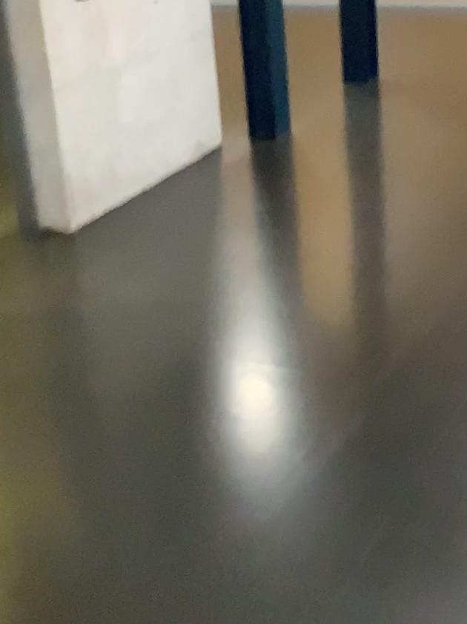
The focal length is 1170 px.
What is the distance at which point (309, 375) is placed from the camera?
10.6ft

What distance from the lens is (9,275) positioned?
412 cm

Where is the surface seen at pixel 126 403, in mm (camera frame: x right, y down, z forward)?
(-284, 240, 3169)

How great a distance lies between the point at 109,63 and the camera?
453 cm

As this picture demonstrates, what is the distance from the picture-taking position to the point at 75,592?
2.44 meters

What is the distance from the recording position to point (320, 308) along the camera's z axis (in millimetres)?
3624

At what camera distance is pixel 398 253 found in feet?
13.0

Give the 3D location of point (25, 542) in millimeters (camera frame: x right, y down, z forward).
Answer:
(-446, 494, 2617)

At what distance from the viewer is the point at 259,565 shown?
2467 mm

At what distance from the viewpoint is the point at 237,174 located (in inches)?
192

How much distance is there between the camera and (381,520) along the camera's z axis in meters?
2.57
